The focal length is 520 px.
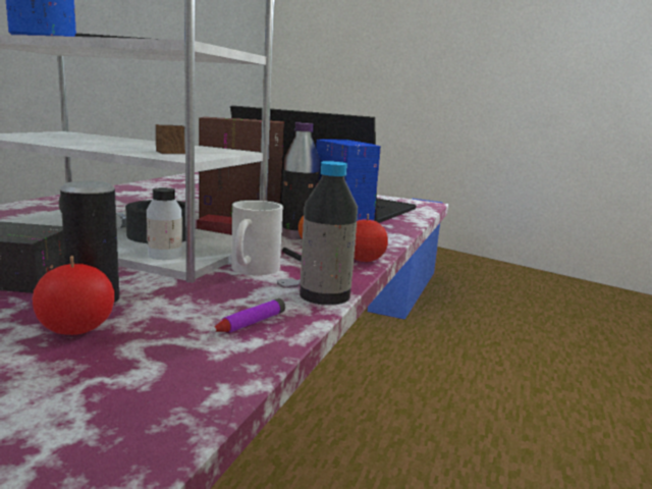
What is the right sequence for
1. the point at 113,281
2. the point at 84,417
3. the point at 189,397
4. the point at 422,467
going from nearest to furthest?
the point at 84,417, the point at 189,397, the point at 113,281, the point at 422,467

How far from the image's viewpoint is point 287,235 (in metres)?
0.907

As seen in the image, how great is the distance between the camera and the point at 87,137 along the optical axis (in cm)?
86.2

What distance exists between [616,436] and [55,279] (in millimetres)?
1747

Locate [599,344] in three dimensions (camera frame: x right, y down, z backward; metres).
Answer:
(1.215, 0.446, -2.300)

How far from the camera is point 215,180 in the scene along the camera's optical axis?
96.8cm

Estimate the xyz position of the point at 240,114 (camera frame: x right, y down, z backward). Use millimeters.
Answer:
(-181, -277, -1104)

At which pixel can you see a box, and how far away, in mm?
[240, 176], 969 mm

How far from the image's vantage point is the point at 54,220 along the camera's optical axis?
874 mm

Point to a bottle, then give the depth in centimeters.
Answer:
[164,225], 69.6 centimeters

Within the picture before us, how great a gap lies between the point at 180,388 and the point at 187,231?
10.33 inches

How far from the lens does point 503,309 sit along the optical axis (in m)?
2.643

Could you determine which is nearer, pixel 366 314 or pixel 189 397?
pixel 189 397

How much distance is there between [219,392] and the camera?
42.3 centimetres

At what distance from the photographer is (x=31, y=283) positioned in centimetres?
59.2

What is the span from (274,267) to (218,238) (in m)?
0.156

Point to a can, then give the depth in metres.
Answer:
(91, 227), 0.533 metres

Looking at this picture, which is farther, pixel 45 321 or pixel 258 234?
pixel 258 234

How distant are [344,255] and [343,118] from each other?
0.447m

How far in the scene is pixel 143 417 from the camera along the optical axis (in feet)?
1.263
